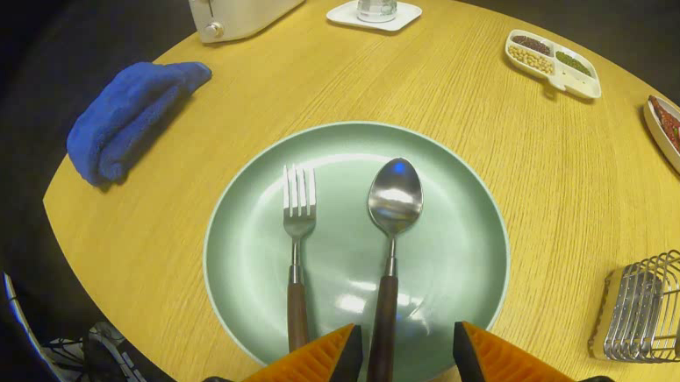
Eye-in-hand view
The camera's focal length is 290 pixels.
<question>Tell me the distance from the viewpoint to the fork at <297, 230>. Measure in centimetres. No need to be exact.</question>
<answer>That's 20 centimetres.</answer>
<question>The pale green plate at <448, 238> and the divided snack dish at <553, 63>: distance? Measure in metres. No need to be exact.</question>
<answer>0.34 metres or so.</answer>
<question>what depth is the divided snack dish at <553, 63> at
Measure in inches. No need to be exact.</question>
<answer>I'd estimate 11 inches.</answer>
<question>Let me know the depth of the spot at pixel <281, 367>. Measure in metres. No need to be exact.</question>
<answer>It's 0.10 metres away.</answer>
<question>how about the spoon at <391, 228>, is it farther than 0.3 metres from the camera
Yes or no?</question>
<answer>no</answer>
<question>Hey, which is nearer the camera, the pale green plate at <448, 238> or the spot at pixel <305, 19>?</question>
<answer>The nearer one is the pale green plate at <448, 238>.</answer>
